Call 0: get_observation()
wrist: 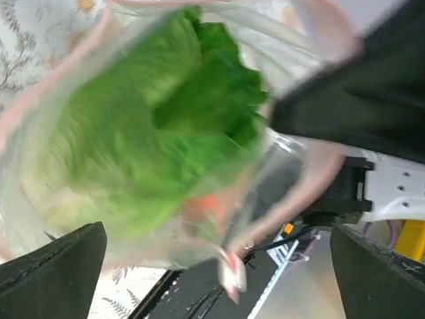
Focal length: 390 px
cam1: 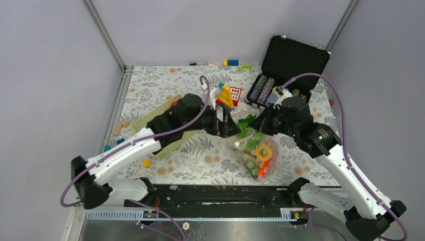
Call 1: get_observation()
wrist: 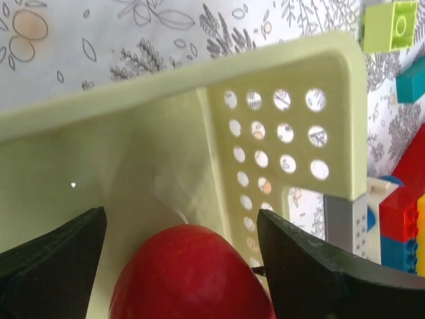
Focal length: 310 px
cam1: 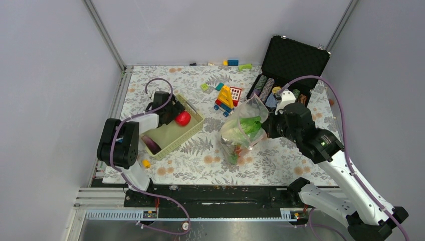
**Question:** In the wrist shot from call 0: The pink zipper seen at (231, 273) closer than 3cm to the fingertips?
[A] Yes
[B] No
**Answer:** B

